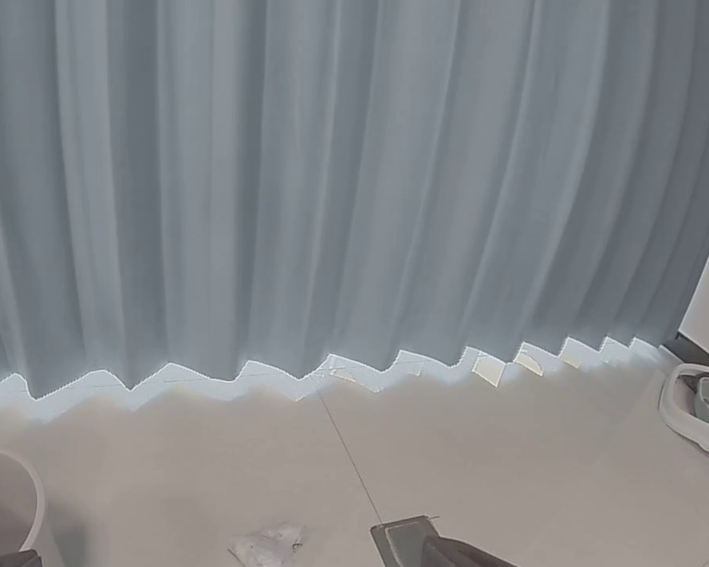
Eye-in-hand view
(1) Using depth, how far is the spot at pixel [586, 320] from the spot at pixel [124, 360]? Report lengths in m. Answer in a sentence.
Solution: The 3D distance between the spot at pixel [586, 320] and the spot at pixel [124, 360] comes to 1.224 m.
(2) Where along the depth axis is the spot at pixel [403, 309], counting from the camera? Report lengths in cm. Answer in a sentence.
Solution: Looking through the camera, the spot at pixel [403, 309] is about 93.5 cm away.
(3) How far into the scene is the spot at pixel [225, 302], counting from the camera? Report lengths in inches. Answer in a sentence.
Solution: Seen from the camera, the spot at pixel [225, 302] lies at a depth of 30.8 in.
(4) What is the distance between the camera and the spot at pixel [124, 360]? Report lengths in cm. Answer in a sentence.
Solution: From the viewpoint of this photo, the spot at pixel [124, 360] is 74.0 cm away.
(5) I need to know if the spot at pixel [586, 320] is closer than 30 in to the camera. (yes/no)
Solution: no
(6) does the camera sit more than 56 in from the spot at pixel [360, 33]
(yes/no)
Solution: no
